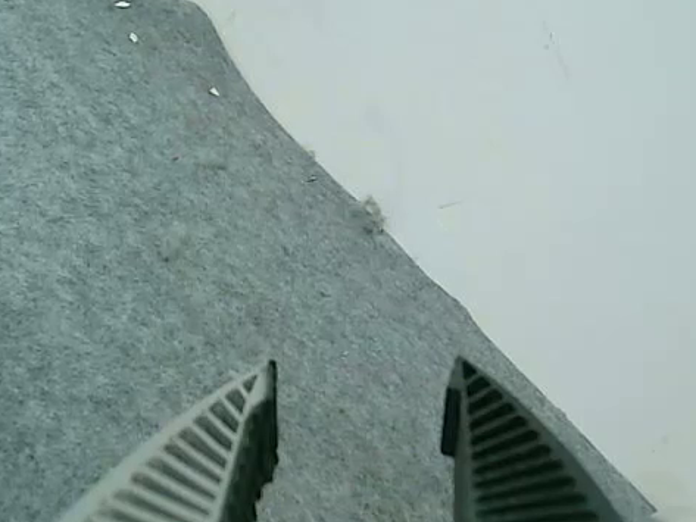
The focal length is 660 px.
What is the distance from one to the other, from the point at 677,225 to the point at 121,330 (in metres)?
0.347

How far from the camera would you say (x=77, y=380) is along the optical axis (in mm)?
247

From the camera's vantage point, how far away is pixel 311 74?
0.549 m

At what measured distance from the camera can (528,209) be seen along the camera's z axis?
1.579ft

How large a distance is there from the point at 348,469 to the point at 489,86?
1.004ft

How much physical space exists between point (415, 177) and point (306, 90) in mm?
118

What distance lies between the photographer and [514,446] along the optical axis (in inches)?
4.06

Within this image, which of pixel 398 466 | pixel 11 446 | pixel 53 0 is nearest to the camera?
pixel 11 446

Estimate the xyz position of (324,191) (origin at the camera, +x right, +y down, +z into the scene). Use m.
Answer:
(-0.016, -0.047, 0.457)

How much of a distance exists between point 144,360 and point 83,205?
0.296 feet

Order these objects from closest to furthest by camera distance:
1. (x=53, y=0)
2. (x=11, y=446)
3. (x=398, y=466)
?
(x=11, y=446) → (x=398, y=466) → (x=53, y=0)

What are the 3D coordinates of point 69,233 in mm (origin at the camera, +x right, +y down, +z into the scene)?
(-123, -12, 297)

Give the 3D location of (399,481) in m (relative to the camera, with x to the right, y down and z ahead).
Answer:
(0.023, 0.101, 0.300)

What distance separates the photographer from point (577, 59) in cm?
44.6

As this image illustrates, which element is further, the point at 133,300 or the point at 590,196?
the point at 590,196

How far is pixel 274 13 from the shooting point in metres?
0.555

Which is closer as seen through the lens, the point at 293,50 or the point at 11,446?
the point at 11,446

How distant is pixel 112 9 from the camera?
461 millimetres

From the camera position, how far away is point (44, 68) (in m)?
0.368

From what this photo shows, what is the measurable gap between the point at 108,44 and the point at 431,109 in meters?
0.228

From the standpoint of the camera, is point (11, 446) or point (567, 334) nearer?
point (11, 446)

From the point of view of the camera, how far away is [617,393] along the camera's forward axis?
471mm

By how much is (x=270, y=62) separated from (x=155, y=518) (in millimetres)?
512
